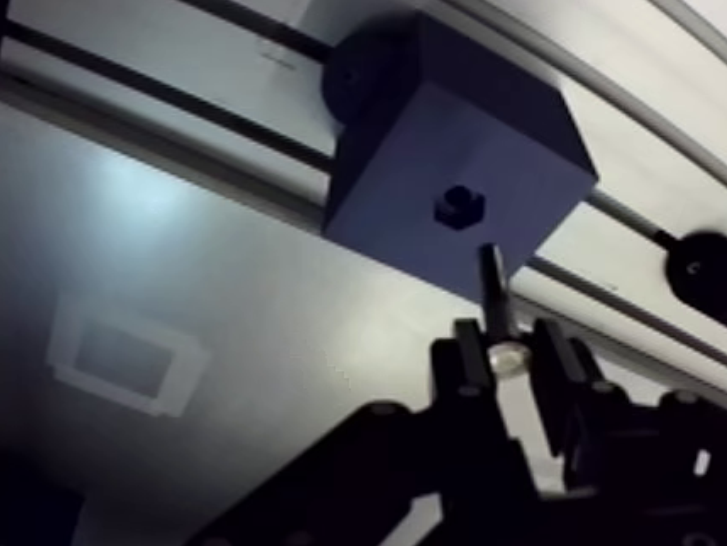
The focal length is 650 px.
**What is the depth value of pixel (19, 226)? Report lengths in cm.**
31.8

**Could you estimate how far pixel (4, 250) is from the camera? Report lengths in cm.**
33.0

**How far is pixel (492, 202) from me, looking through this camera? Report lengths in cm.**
22.9

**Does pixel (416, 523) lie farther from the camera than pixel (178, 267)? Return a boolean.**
True

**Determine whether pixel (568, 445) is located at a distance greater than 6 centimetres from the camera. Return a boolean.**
True

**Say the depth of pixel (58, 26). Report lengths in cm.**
25.6

